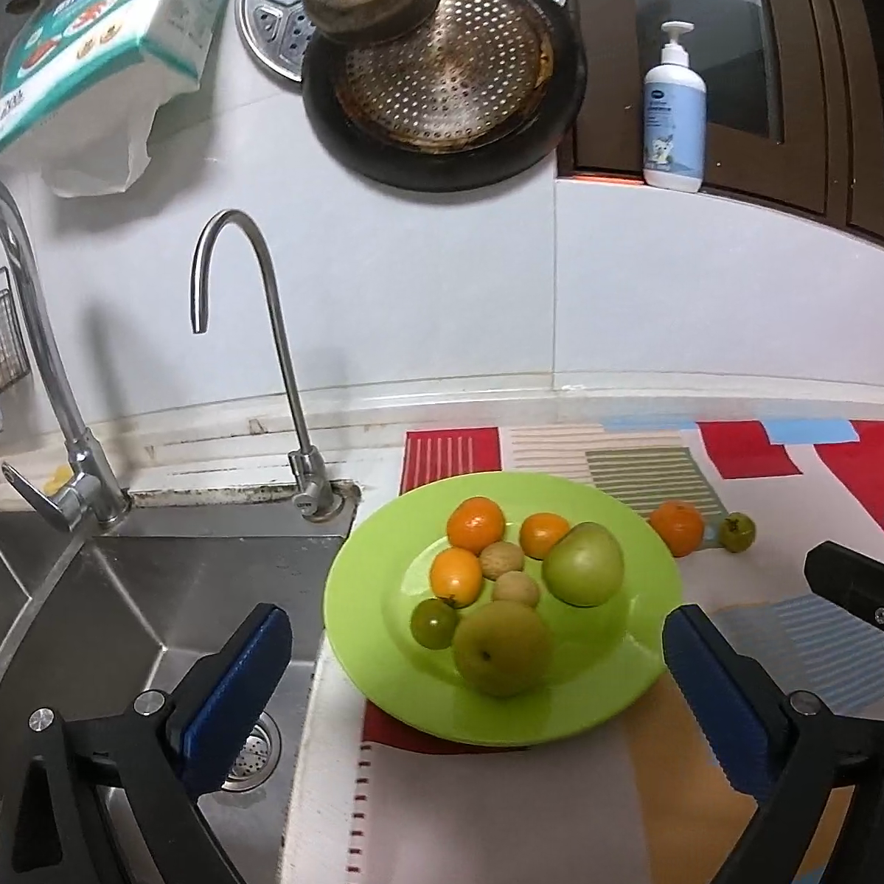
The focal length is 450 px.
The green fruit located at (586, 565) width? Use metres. My estimate is 0.048 metres.
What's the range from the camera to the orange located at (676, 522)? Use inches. Approximately 11.5 inches.
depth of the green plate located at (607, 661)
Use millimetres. Close to 226 millimetres.
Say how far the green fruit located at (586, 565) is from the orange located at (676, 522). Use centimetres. My estimate is 9.1 centimetres.
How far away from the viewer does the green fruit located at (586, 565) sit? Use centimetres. Depth: 24.7 centimetres.
